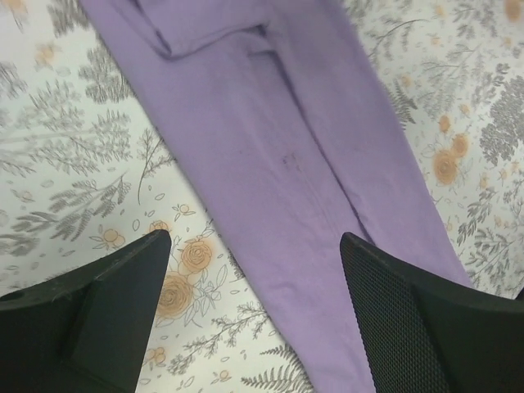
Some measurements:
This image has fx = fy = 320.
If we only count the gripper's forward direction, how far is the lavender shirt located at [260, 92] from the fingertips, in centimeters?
20.0 cm ahead.
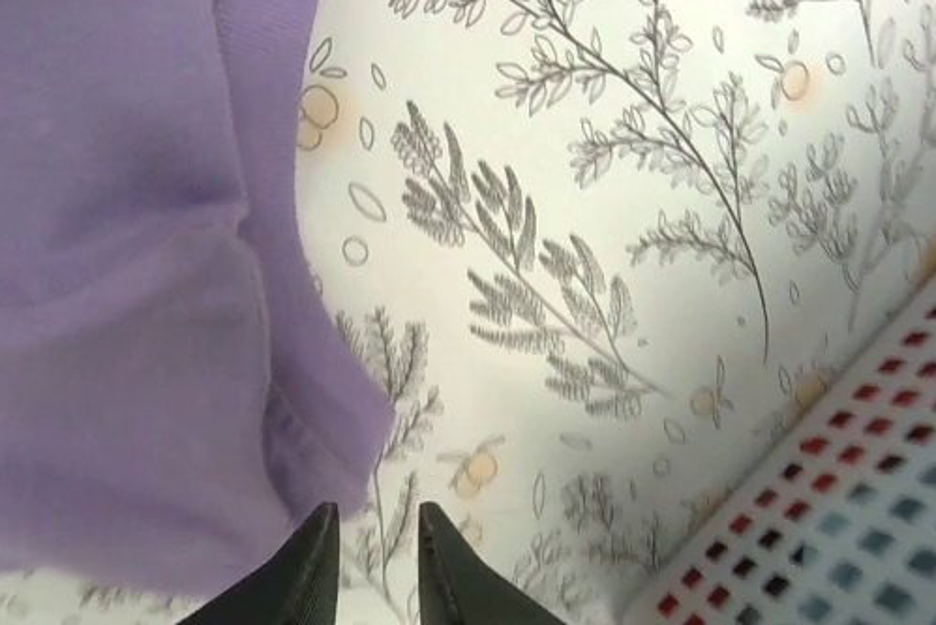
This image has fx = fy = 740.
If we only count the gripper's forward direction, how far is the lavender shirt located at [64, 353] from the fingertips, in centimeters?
2.9 cm ahead.
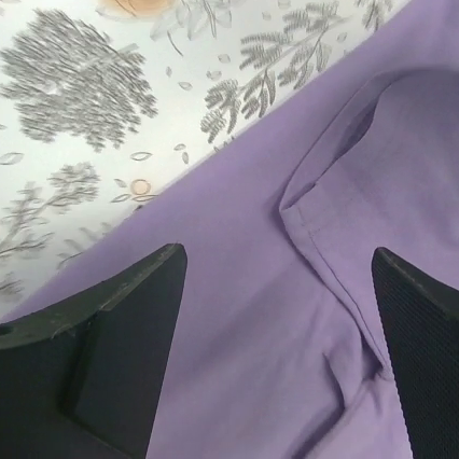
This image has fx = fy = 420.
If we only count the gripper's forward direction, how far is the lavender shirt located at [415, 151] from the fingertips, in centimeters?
10.0 cm ahead.
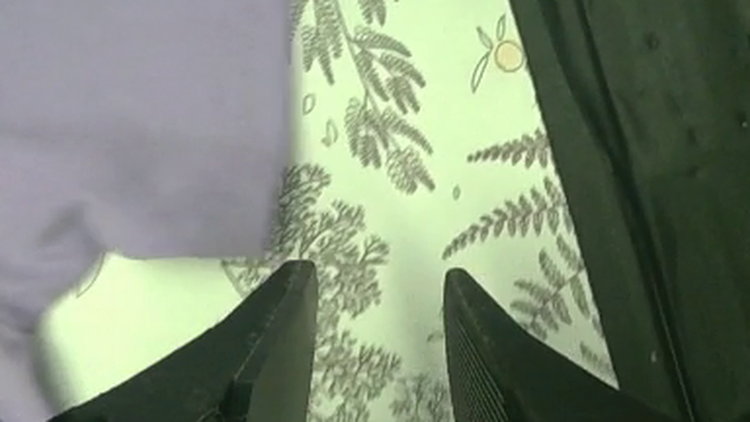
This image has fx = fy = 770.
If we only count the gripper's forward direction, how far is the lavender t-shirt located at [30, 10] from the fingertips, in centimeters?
10.4 cm ahead.
